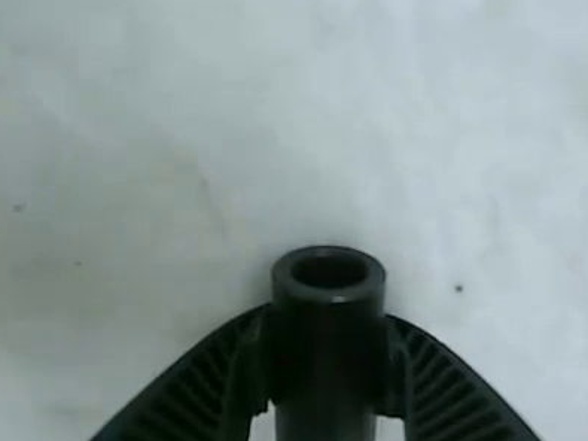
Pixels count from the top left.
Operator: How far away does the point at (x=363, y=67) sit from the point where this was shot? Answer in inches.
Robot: approximately 4.1 in
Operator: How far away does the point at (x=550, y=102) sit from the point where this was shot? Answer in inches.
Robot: approximately 4.1 in
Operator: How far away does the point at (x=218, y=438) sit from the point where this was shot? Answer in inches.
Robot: approximately 3.8 in
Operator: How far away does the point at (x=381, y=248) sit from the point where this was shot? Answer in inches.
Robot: approximately 4.5 in
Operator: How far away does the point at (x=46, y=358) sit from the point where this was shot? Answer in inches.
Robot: approximately 5.0 in
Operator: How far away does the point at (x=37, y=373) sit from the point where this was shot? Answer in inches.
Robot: approximately 5.1 in
